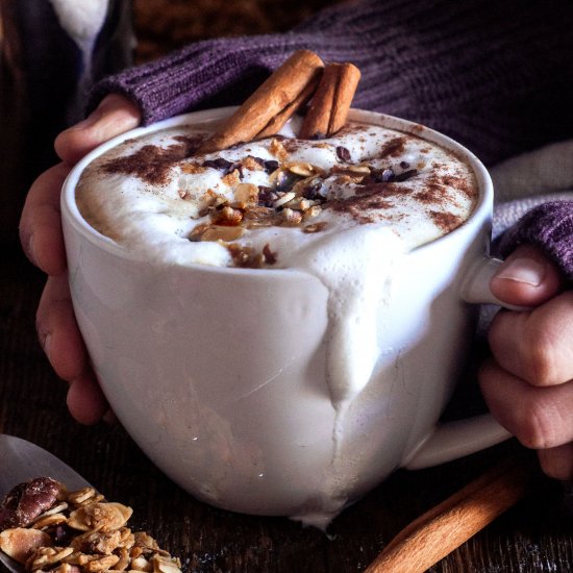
Input: please estimate depth for the cinnamon stick at (270, 102)
Use meters.
Output: approx. 0.396m
Input: Taking depth into account, what's the distance between the white ceramic mug at (271, 363) and the cinnamon stick at (270, 102) (meters)?
Output: approx. 0.095m
Input: Distance of point (345, 466) from the lens (meters)?
Output: approx. 0.360m
Input: Camera-to-point (73, 204) range (meters)?
Output: approx. 0.354m
Input: For this image, determine the depth of the white ceramic mug at (271, 363). Use meters.
Output: approx. 0.333m
Input: Give the depth of point (244, 486) relative to the camera. Use meters.
Output: approx. 0.364m
Input: Estimate the camera's range to point (331, 304). Use meters.
Output: approx. 0.327m
Input: how far away is point (331, 304) from point (244, 486)
Use meters.
Output: approx. 0.065m
